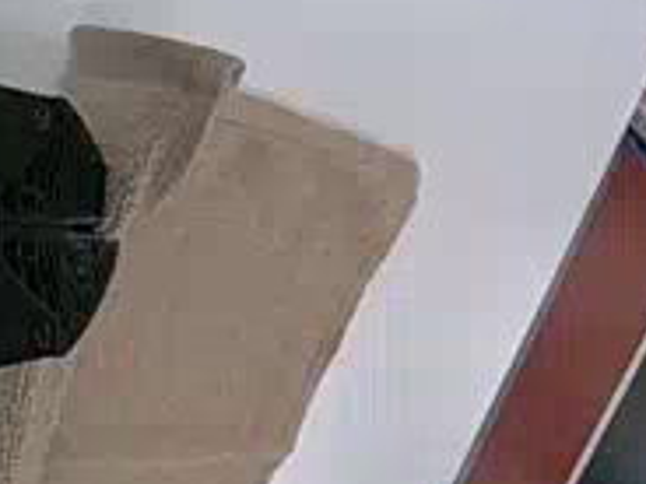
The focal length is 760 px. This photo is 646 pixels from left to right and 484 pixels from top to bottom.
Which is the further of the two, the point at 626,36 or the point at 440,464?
the point at 440,464

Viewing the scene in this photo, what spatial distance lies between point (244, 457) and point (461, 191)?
0.686ft

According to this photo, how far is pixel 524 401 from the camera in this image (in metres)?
2.57

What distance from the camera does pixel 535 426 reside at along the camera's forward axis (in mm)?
2713

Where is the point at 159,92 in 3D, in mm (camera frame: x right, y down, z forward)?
(-61, -56, 290)

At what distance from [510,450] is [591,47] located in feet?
7.90

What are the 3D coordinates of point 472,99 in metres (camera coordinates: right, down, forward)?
(0.089, -0.084, 0.443)

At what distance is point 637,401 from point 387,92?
3.31m

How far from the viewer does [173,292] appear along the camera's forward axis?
1.209 ft

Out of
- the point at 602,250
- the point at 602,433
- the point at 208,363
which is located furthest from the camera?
the point at 602,433

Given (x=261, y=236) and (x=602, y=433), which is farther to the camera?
(x=602, y=433)

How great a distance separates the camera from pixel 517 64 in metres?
0.45

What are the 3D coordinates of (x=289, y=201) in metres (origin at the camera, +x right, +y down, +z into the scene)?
(-0.016, -0.021, 0.388)

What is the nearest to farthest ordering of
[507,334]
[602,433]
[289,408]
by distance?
[289,408]
[507,334]
[602,433]

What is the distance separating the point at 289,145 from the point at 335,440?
0.780 ft

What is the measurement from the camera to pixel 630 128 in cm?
204.5

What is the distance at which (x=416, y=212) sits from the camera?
1.510 ft

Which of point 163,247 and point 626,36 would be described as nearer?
point 163,247

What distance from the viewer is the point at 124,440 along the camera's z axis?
0.39 metres

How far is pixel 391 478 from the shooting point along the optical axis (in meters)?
0.59

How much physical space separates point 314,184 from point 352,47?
0.07 metres

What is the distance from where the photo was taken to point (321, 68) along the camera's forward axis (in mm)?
367

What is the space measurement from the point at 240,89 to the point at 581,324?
243.0cm
